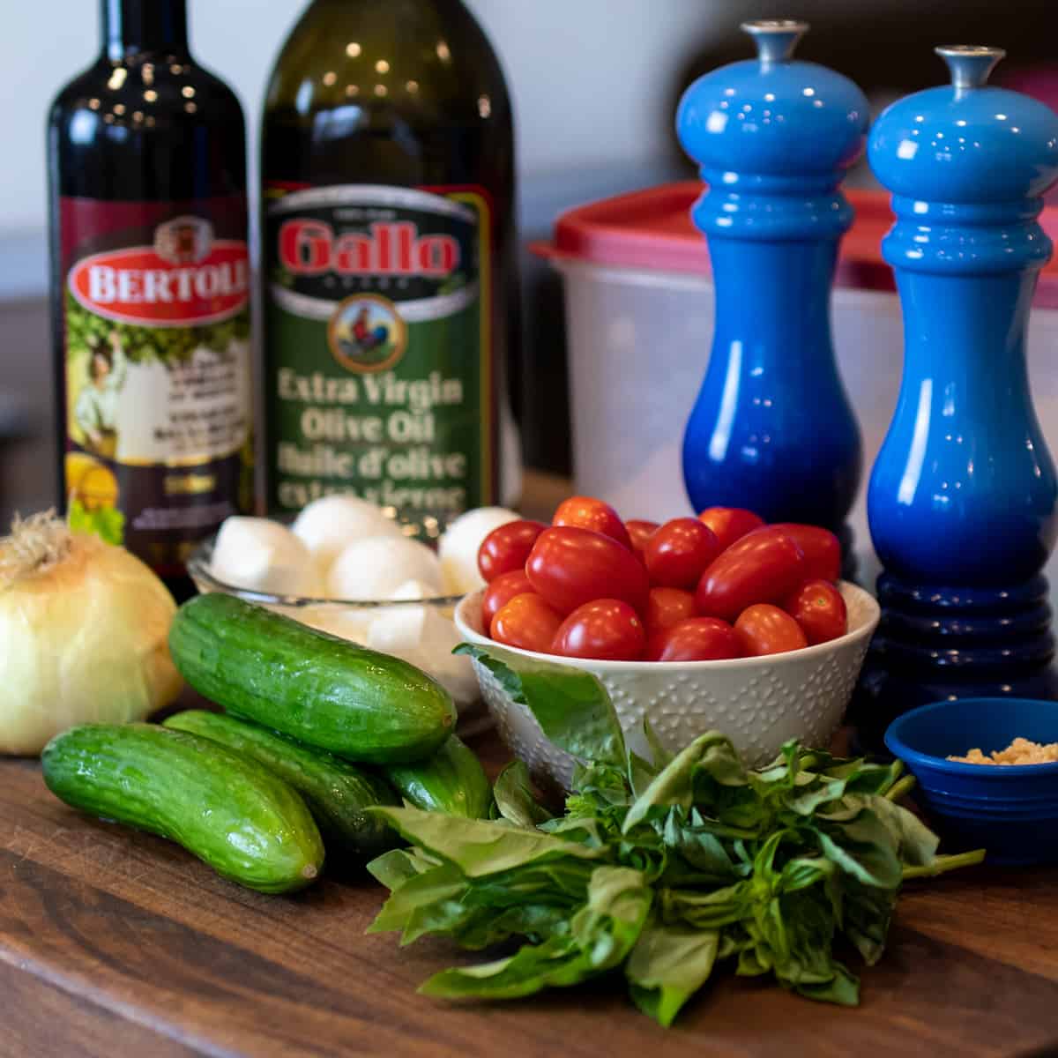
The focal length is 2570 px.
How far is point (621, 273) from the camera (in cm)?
94.3
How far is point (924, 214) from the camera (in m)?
0.761
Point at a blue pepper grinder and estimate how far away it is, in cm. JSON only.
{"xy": [773, 284], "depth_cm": 83.8}
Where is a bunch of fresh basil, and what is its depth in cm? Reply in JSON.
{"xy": [657, 861], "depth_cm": 68.2}
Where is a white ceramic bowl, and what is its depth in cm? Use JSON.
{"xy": [696, 695], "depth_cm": 73.4}
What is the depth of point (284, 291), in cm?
98.1
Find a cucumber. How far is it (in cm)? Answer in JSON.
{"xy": [309, 682], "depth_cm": 76.2}
